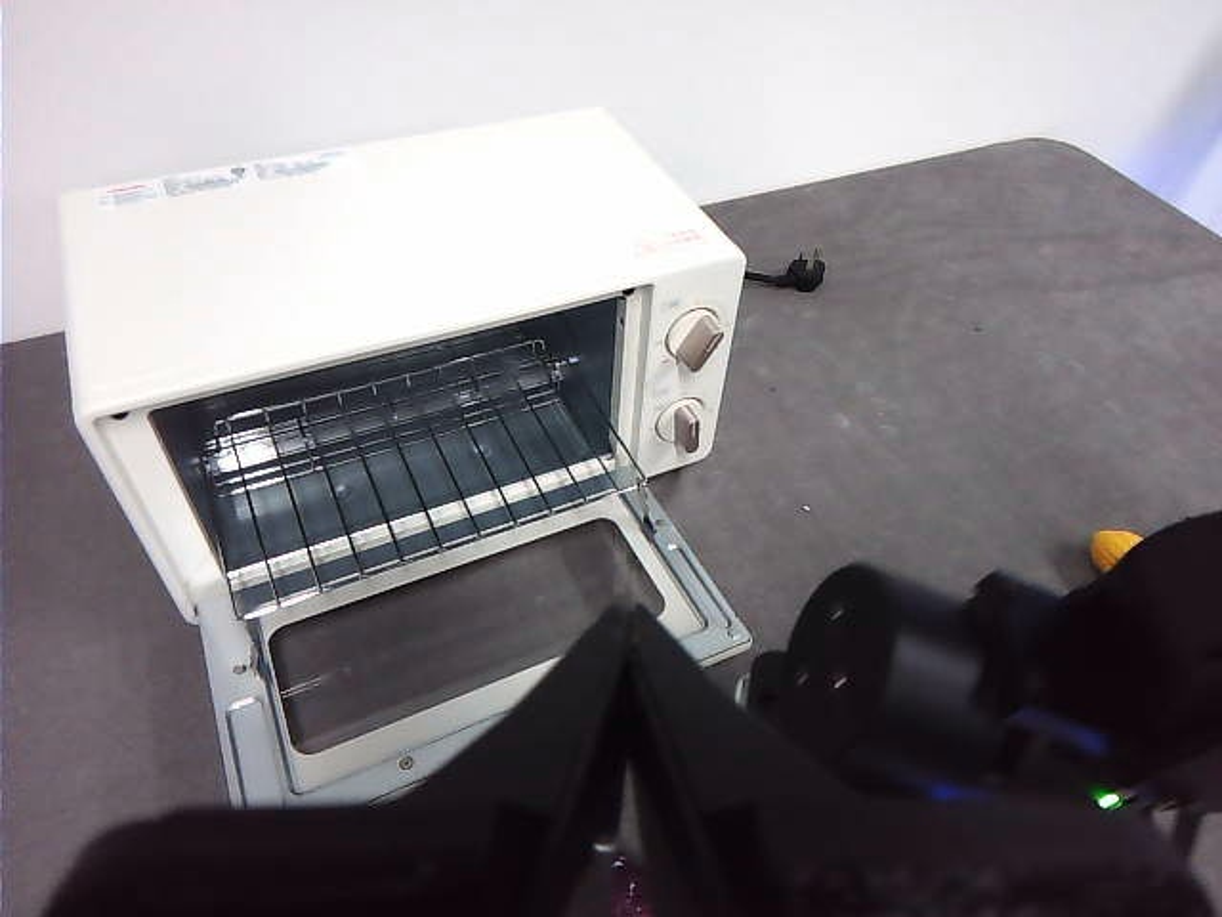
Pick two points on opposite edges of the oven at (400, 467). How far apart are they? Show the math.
Real span ~ 36.4 cm
Edges: (122, 510), (718, 418)
Apparent span = sqrt((718 - 122)**2 + (510 - 418)**2) = 603 px
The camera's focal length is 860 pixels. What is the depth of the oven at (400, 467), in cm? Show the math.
Depth = focal length * real span / apparent span = 860 * 36.4 / 603 = 51.9 cm
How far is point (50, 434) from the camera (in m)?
0.664
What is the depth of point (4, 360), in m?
0.719
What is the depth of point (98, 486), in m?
0.631
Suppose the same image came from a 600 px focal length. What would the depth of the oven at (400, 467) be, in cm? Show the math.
Depth = focal length * real span / apparent span = 600 * 36.4 / 603 = 36.2 cm
